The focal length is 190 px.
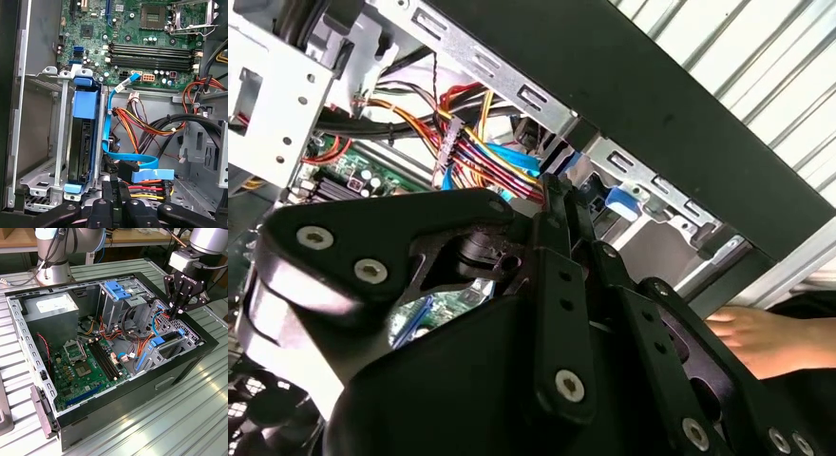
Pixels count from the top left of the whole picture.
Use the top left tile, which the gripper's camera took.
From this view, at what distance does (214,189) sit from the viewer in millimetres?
249

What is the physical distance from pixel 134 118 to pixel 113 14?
188mm

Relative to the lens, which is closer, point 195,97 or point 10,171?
point 10,171

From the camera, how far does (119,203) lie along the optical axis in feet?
0.397

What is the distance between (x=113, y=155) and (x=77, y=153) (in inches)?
2.34

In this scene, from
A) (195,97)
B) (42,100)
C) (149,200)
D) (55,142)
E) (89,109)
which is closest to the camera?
(149,200)

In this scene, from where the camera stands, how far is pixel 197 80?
1.036ft

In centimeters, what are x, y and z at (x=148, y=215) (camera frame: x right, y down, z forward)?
(1.7, 5.1, 9.4)

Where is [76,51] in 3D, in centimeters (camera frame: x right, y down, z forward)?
(-6.6, -10.9, 32.3)

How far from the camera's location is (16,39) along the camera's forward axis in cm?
17.2

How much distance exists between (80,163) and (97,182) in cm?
4.8

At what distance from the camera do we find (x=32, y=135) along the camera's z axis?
0.849 feet

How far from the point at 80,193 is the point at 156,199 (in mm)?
74

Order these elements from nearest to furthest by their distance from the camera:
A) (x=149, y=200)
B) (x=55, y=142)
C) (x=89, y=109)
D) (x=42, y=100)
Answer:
(x=149, y=200)
(x=89, y=109)
(x=42, y=100)
(x=55, y=142)

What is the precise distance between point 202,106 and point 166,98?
6.3 centimetres

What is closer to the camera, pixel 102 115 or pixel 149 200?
pixel 149 200

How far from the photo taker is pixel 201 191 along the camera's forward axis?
10.93 inches

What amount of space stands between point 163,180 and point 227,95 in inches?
5.57

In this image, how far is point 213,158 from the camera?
0.324 m

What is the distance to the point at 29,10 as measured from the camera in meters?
0.177

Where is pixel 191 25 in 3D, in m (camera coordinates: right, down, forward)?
(0.132, -0.152, 0.327)

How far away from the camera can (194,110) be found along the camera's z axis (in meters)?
0.304

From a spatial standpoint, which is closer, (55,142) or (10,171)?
(10,171)
